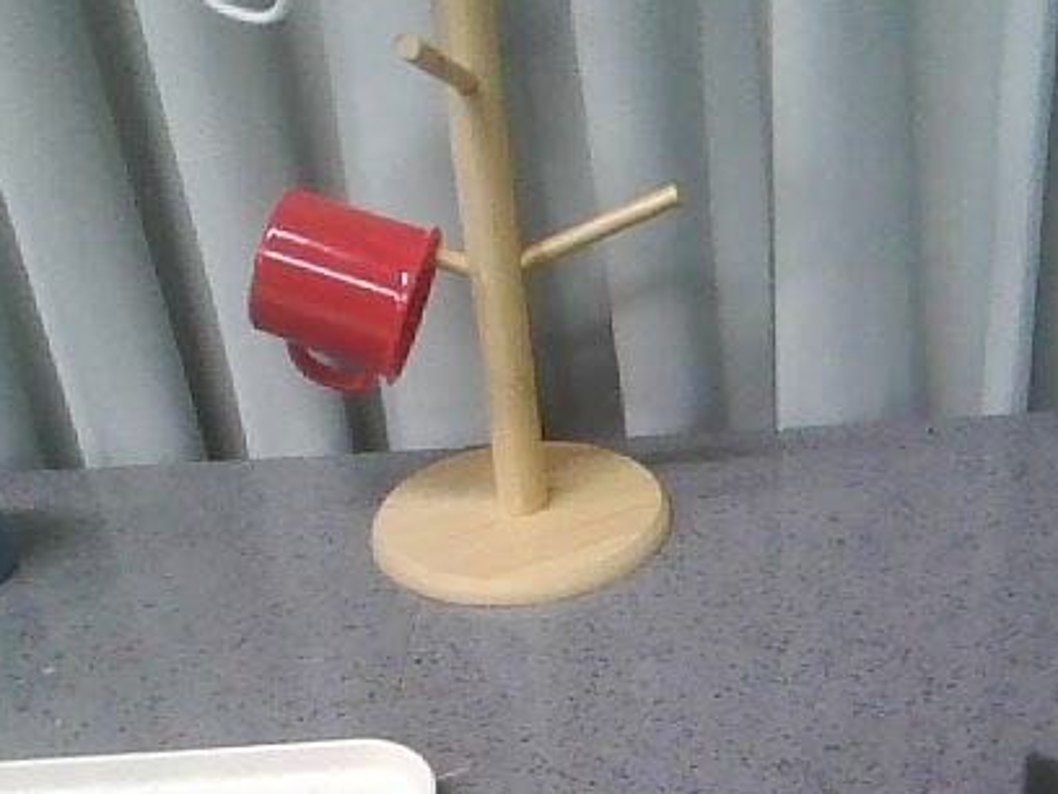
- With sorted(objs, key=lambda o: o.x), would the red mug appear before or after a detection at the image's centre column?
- before
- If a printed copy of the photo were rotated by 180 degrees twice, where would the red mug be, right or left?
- left
